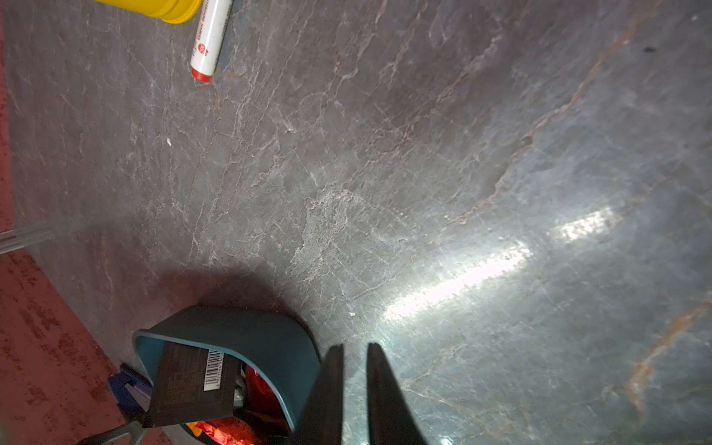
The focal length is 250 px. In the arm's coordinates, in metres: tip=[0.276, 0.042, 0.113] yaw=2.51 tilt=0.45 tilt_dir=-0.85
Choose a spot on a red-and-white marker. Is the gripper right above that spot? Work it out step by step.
Red-and-white marker: at (204, 56)
Going straight down, the gripper lands at: (414, 243)
Offset right in the picture: about -0.166 m
Offset up in the picture: about 0.119 m
Picture right, in the arm's axes = (cos(yaw), sin(yaw)) = (cos(2.51), sin(2.51)) = (-0.807, 0.590)
Picture up, in the arm's axes = (-sin(yaw), cos(yaw)) = (-0.590, -0.807)
Move = offset right * picture right + offset up * picture up = -0.166 * (-0.807, 0.590) + 0.119 * (-0.590, -0.807) = (0.064, -0.194) m
Target = tip + move = (0.276, 0.042) + (0.064, -0.194) = (0.340, -0.152) m
Length of the move = sqrt(0.064^2 + (-0.194)^2) = 0.204 m
Lined up (within 0.02 m)? 0.204 >= 0.02, so no
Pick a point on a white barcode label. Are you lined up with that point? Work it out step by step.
White barcode label: at (213, 366)
Going straight down, the gripper lands at: (414, 243)
Offset right in the picture: about -0.196 m
Offset up in the picture: about -0.163 m
Picture right, in the arm's axes = (cos(yaw), sin(yaw)) = (cos(2.51), sin(2.51)) = (-0.807, 0.590)
Picture up, in the arm's axes = (-sin(yaw), cos(yaw)) = (-0.590, -0.807)
Move = offset right * picture right + offset up * picture up = -0.196 * (-0.807, 0.590) + (-0.163) * (-0.590, -0.807) = (0.254, 0.016) m
Target = tip + move = (0.276, 0.042) + (0.254, 0.016) = (0.530, 0.058) m
Length of the move = sqrt(0.254^2 + 0.016^2) = 0.255 m
Lined up (within 0.02 m)? 0.255 >= 0.02, so no
